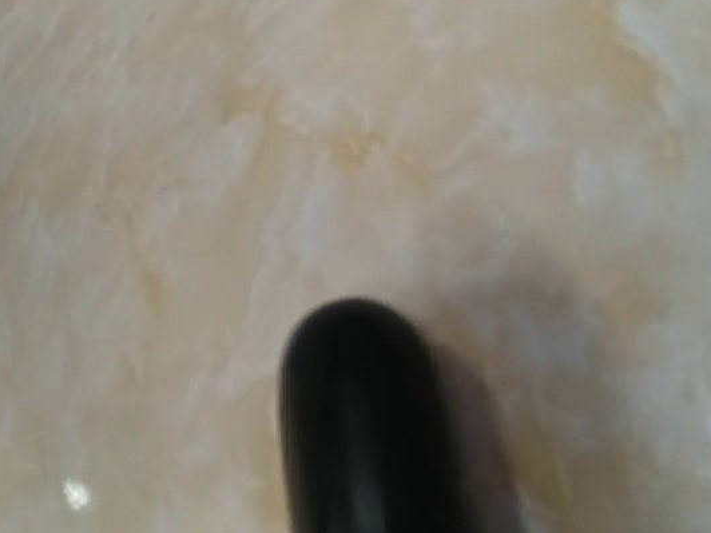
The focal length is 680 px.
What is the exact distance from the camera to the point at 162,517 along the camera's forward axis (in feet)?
0.512

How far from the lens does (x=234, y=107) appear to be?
191mm

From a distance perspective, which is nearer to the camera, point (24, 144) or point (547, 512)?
point (547, 512)

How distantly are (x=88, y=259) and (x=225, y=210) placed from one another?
6.6 cm

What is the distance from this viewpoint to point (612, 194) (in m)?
0.115

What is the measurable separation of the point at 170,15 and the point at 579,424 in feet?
0.672

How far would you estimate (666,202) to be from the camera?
108 mm

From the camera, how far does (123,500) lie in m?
0.166

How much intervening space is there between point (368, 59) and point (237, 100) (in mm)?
47

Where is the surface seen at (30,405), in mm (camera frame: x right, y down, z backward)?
(-108, 47, -210)

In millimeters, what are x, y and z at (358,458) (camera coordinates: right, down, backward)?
(1, 27, -93)

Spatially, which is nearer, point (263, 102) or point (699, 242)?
point (699, 242)

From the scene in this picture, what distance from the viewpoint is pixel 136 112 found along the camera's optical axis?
227 mm

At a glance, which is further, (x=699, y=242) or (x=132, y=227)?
(x=132, y=227)

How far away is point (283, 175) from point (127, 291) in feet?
0.209

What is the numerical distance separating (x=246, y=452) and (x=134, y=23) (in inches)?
7.36

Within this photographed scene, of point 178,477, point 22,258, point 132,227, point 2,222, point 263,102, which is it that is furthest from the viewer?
point 2,222

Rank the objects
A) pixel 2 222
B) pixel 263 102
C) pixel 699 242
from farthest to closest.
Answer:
pixel 2 222, pixel 263 102, pixel 699 242

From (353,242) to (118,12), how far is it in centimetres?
18.7

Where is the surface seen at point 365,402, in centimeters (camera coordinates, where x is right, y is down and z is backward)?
(0.1, 2.0, -9.7)

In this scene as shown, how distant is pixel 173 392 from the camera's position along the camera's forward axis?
0.168 metres

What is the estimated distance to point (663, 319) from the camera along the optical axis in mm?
103

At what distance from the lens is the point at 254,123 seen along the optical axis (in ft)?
0.599
